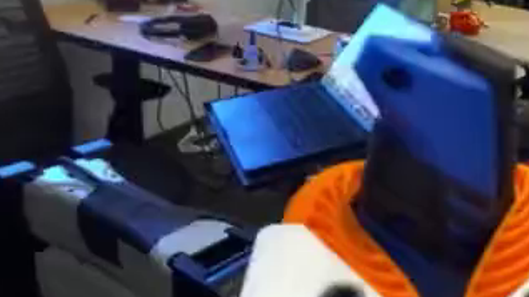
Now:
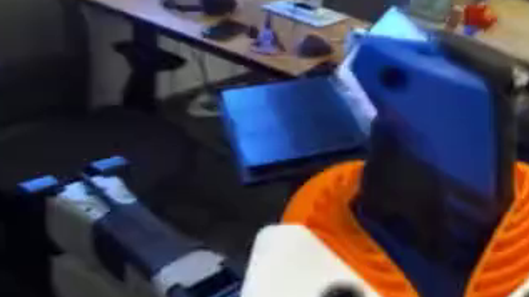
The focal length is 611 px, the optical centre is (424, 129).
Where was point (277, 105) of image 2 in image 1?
[270, 111]
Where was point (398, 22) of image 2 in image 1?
[388, 15]
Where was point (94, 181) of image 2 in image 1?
[76, 163]
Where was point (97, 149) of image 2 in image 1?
hidden
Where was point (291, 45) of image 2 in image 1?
[277, 61]
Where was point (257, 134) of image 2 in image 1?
[252, 139]
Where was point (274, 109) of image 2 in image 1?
[267, 115]
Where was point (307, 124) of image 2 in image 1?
[304, 126]
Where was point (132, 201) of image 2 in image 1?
[120, 179]
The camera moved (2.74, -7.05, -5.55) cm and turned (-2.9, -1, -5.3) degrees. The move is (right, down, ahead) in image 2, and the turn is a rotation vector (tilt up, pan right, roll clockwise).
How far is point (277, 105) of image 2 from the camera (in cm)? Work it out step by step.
In image 1: (270, 111)
Lens distortion: small
Corrected for the turn = (270, 111) rotated by (2.9, 1, 5.3) degrees = (285, 66)
Disparity in y = 66 - 105 = -39 px
Pixels from centre = 66 - 129 = -63 px
Depth = (focal length * move down - pixels from centre * move ahead) / disparity = (611 * (-7.05) - (-63) * (-5.55)) / (-39) = (-4307.55 - 349.65) / (-39) = -4657.2 / (-39) = 119.4 cm
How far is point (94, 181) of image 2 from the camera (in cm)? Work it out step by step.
In image 1: (76, 163)
Lens distortion: small
Corrected for the turn = (76, 163) rotated by (2.9, 1, 5.3) degrees = (90, 100)
Disparity in y = 100 - 181 = -81 px
Pixels from centre = 100 - 129 = -29 px
Depth = (focal length * move down - pixels from centre * move ahead) / disparity = (611 * (-7.05) - (-29) * (-5.55)) / (-81) = (-4307.55 - 160.95) / (-81) = -4468.5 / (-81) = 55.2 cm
